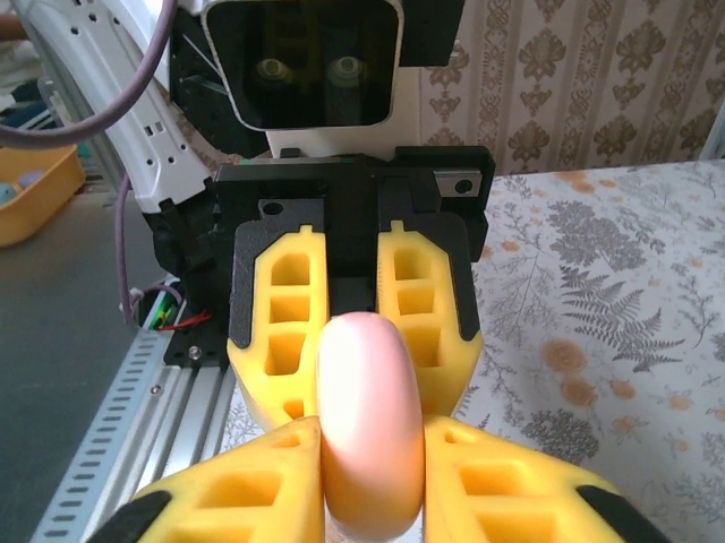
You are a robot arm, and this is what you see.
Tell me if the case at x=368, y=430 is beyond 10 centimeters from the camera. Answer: no
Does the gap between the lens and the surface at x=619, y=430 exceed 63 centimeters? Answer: no
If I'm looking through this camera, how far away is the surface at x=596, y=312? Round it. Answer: Its depth is about 46 centimeters.
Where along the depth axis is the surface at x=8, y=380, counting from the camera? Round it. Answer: It's roughly 46 centimeters from the lens.
